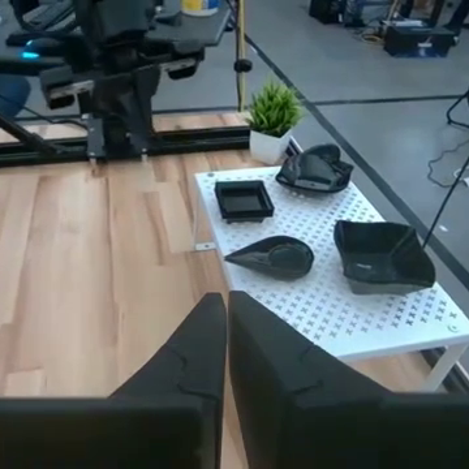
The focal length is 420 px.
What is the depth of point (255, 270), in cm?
45.7
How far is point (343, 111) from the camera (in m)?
3.133
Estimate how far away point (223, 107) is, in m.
3.024
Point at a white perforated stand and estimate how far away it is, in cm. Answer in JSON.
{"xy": [368, 326], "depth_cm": 40.5}
